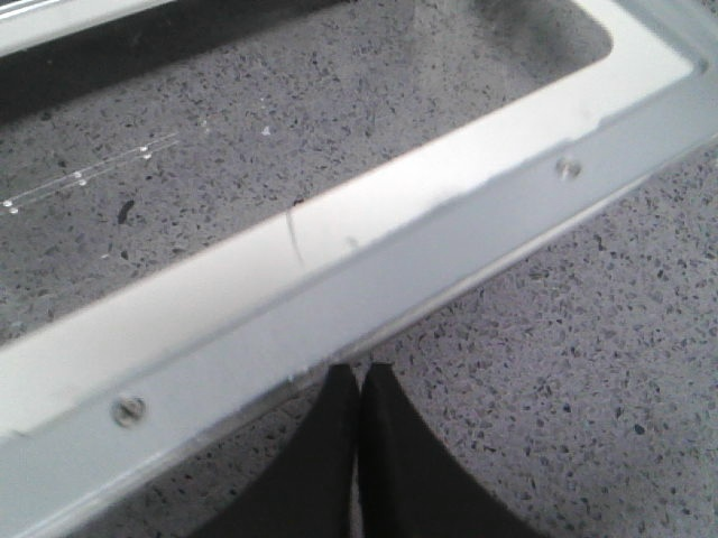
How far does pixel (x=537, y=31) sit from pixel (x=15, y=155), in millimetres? The distance is about 214 millimetres.
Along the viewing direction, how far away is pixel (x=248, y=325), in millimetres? It's 143 millimetres away.
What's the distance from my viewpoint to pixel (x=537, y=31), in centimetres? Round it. 25 centimetres, roughly.
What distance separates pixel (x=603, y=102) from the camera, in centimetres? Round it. About 19 centimetres.
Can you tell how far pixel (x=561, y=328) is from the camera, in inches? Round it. Around 7 inches.
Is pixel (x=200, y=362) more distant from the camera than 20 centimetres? No.
